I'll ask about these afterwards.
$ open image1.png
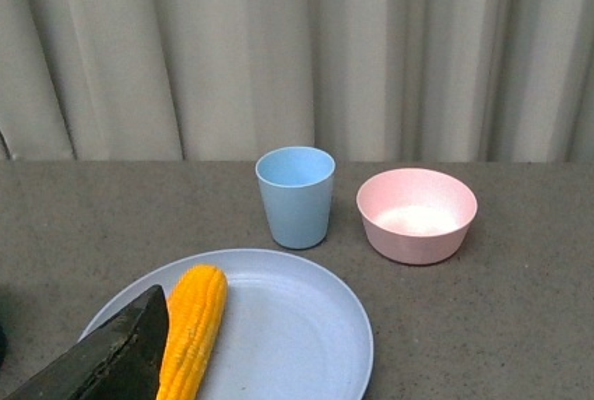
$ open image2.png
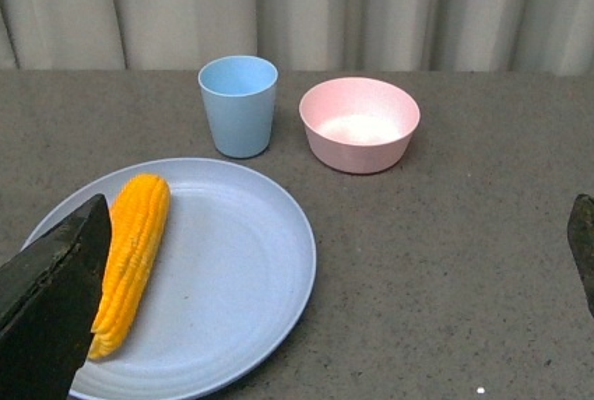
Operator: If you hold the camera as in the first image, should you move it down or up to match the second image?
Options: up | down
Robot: down
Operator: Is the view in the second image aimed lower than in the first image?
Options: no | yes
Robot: yes
